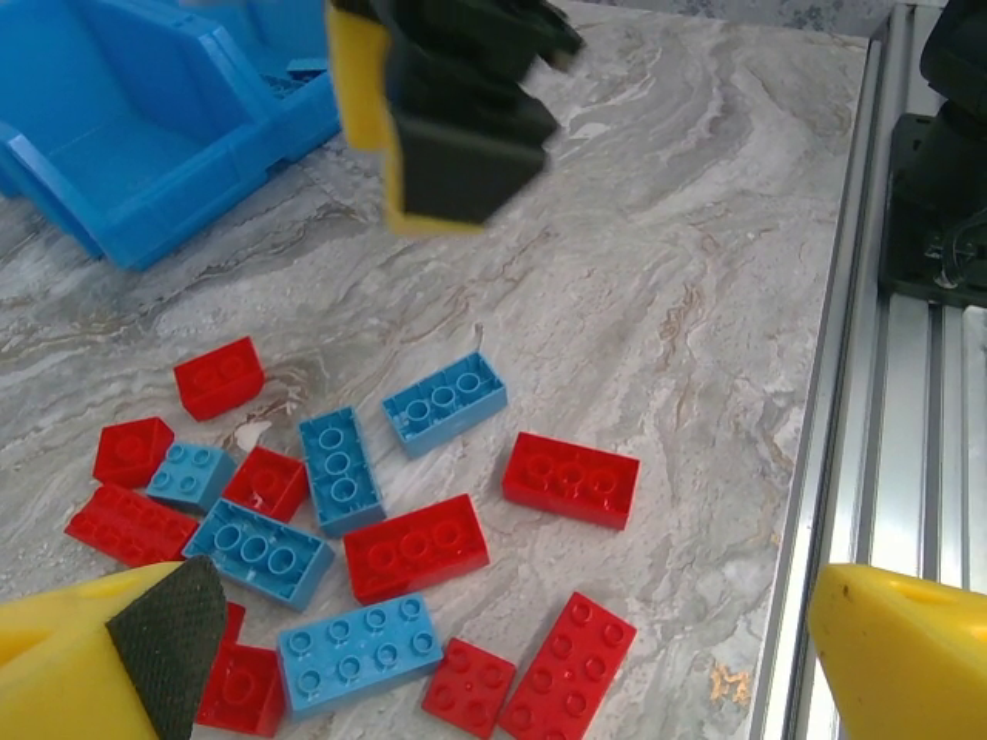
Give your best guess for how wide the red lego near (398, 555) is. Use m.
Roughly 0.03 meters.
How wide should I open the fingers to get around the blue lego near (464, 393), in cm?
Roughly 4 centimeters.
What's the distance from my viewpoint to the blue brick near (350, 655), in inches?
Roughly 10 inches.
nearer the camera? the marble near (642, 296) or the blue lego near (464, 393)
The blue lego.
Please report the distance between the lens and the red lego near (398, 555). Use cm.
Roughly 29 centimeters.
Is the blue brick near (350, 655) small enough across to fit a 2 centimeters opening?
No.
